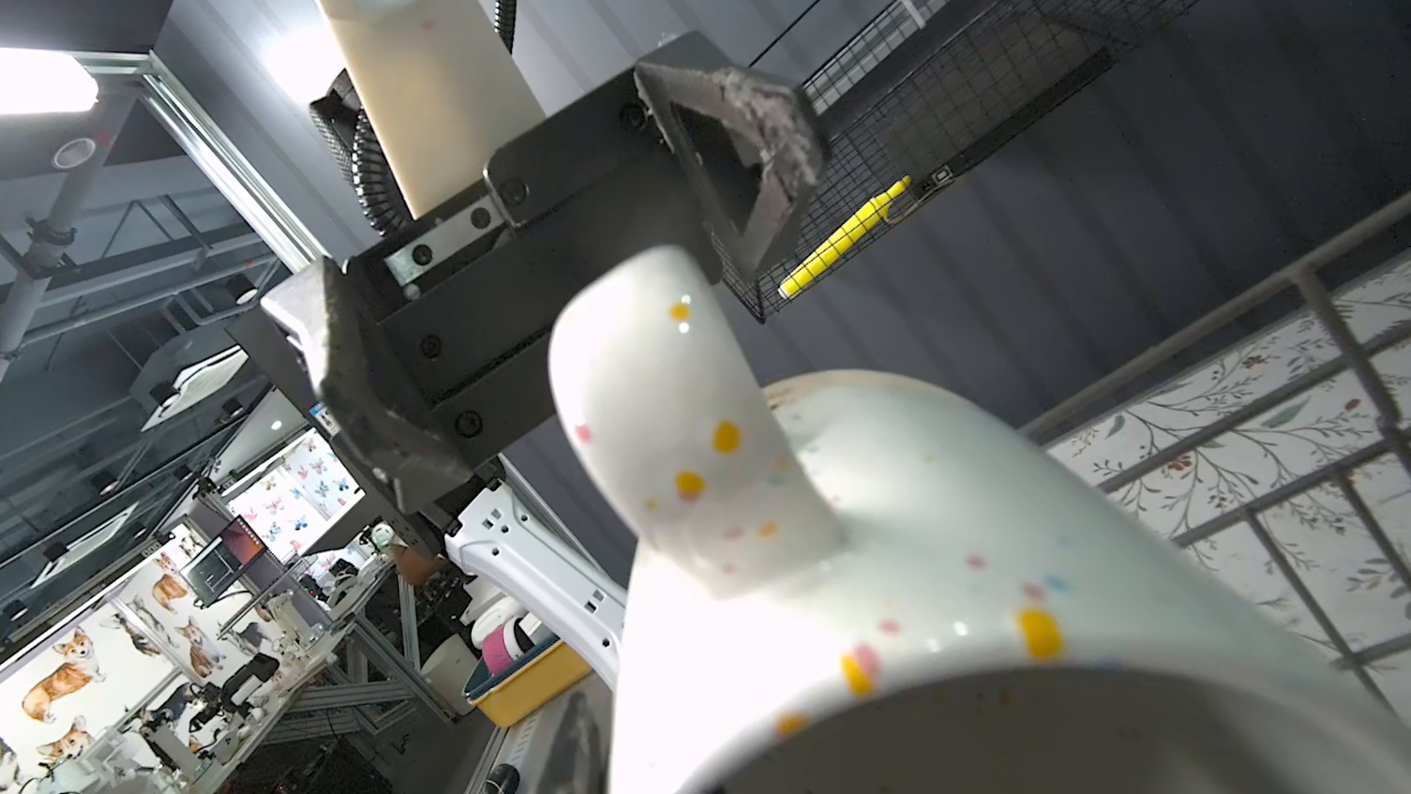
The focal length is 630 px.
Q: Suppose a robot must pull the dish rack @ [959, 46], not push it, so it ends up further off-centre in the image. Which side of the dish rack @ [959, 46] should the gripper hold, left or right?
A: right
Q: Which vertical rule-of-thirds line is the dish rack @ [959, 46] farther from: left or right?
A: left
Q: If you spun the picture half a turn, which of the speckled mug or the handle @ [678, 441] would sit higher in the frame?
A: the speckled mug
